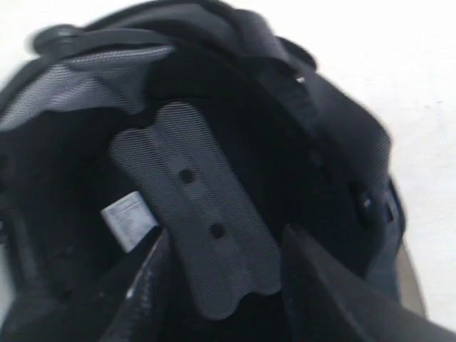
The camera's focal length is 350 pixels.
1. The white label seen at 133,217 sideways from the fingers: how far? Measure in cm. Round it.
7 left
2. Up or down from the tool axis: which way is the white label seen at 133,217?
down
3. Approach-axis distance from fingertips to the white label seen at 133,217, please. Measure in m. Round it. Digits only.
0.14
